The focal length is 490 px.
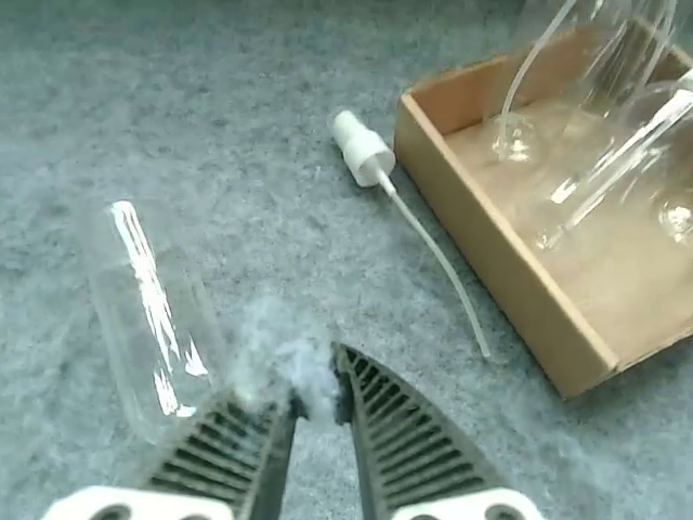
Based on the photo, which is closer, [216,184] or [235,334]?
[235,334]

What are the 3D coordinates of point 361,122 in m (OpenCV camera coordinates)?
(0.001, -0.079, 0.283)

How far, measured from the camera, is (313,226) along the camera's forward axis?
24.8 cm

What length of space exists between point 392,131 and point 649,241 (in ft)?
0.483

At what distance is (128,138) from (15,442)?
0.159 metres

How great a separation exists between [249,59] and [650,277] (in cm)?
25.7

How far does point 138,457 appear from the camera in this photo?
7.64 inches

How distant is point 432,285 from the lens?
0.236m

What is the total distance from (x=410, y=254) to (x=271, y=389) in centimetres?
14.7

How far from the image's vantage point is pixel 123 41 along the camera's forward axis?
1.000 feet

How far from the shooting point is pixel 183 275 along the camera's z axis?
9.13 inches

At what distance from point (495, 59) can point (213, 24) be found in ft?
0.597

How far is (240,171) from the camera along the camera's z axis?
0.263 metres

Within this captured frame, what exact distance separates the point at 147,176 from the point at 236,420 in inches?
7.84

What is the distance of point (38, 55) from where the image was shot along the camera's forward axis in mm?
295

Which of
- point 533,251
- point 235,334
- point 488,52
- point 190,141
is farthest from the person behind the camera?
point 488,52

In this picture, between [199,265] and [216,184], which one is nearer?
[199,265]

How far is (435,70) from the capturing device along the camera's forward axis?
306 millimetres

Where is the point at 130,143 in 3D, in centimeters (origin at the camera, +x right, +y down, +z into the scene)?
(-12.5, -6.4, 26.7)

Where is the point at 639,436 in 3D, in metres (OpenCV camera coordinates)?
(0.118, 0.074, 0.207)

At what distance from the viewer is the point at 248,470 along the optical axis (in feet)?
0.283

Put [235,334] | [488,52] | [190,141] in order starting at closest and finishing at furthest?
[235,334], [190,141], [488,52]

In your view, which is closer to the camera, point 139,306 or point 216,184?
point 139,306
